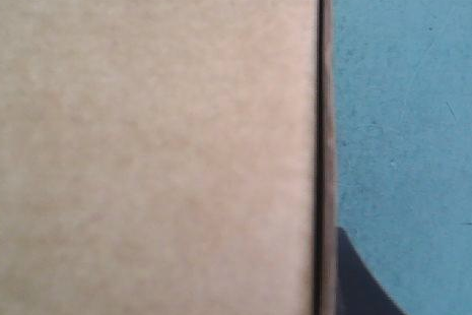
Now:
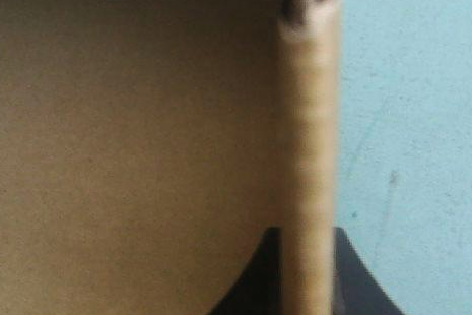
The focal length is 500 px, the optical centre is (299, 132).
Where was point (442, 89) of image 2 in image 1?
out of view
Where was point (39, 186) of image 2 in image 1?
out of view
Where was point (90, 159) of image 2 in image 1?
out of view
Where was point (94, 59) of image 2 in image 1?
out of view
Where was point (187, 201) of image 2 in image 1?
out of view
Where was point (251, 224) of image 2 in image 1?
out of view
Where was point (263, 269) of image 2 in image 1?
on the gripper
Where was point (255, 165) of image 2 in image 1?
out of view
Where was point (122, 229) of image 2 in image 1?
out of view
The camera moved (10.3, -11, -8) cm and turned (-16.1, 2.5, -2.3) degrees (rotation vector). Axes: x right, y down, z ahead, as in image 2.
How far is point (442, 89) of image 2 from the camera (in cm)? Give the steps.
Match in image 1: out of view, so can't triangulate
Depth by eye ~ 36.3 cm
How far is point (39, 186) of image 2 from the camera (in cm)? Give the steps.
Match in image 1: out of view, so can't triangulate
Depth by eye ~ 16.0 cm
